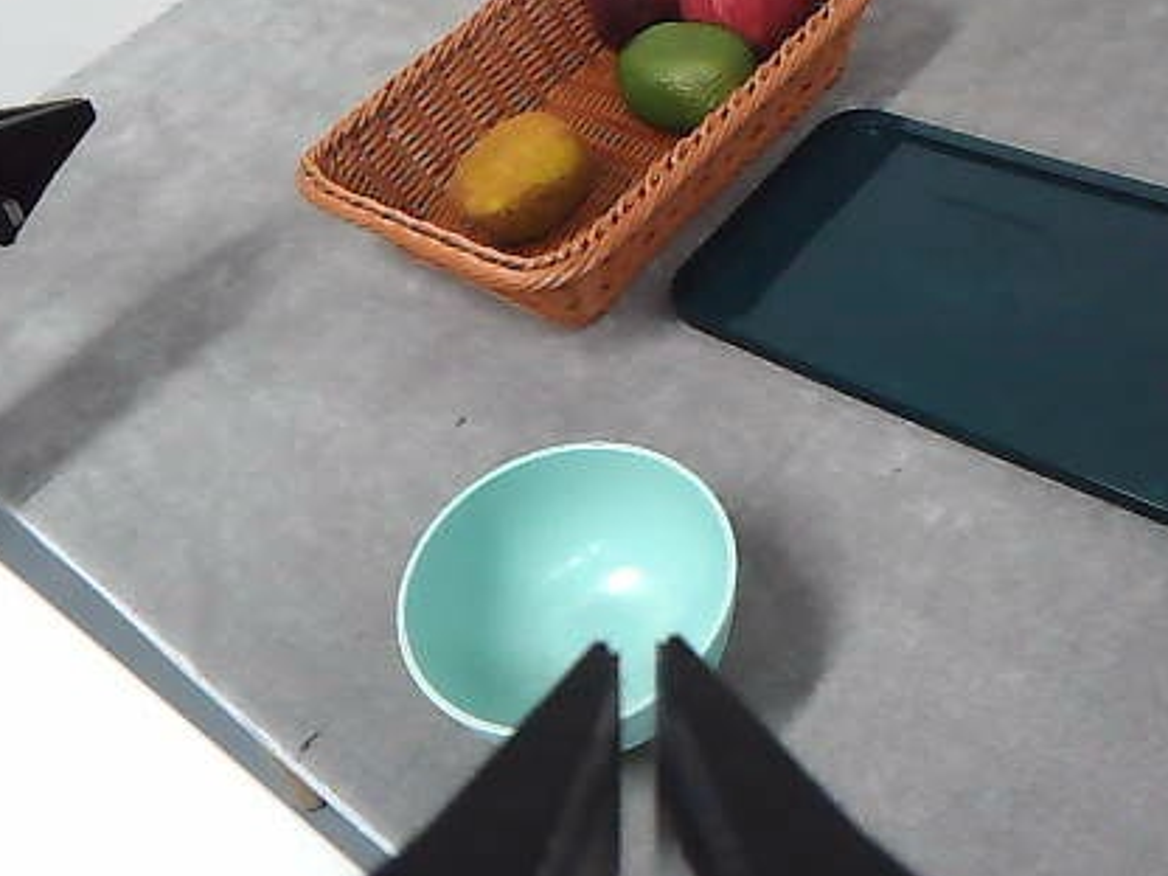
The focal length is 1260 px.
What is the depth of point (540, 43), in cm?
70.3
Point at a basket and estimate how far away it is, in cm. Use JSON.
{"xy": [526, 51], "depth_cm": 69.9}
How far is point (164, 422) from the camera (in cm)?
61.6
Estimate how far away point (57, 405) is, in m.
0.641
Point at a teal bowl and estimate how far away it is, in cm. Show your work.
Location: (588, 543)
Endpoints: (406, 573), (730, 607)
Apparent span = √((730 − 406)² + (607 − 573)²) = 326 px
True span ≈ 11.4 cm
Distance = focal length × true span / apparent span = 1260 × 11.4 / 326 = 44.1 cm
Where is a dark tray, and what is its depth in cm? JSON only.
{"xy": [1144, 341], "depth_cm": 51.3}
